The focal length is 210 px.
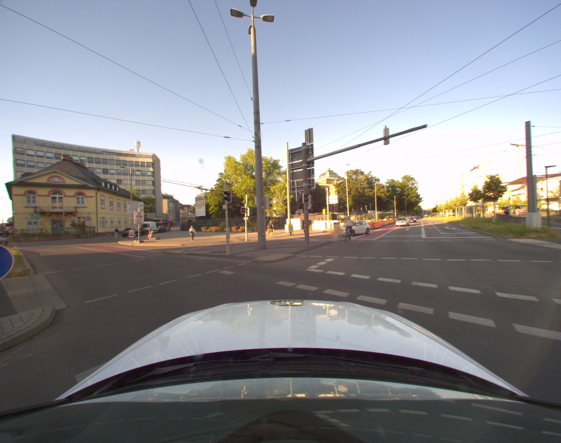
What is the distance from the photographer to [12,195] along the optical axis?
3970 cm

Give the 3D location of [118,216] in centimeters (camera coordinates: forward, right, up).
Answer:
(4743, -3740, 91)

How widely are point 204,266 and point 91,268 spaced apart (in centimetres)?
486

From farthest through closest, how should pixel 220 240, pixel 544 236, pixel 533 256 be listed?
1. pixel 220 240
2. pixel 544 236
3. pixel 533 256

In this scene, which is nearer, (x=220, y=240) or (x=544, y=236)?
(x=544, y=236)

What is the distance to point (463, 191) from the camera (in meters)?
39.8

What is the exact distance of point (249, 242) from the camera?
18499 millimetres

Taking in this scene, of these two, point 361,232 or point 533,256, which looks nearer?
point 533,256

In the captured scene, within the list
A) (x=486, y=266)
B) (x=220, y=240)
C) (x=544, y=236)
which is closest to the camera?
(x=486, y=266)

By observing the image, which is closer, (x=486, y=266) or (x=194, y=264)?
(x=486, y=266)

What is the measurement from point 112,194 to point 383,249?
5353 cm

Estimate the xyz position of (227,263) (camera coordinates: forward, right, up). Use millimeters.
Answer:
(8231, -2224, -1679)

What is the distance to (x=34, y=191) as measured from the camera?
34.0 meters

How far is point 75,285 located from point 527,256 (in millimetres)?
14008

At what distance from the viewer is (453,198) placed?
56.5 metres

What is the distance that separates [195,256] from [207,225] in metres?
45.6

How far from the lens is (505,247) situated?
8.90 m

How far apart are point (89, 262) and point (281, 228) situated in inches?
1160

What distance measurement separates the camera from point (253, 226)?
40334 mm

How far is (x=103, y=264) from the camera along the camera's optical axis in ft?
31.4

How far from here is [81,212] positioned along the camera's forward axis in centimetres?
3720

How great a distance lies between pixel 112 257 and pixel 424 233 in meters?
22.7

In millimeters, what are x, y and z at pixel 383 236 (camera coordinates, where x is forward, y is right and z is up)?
(16728, 7873, -1295)
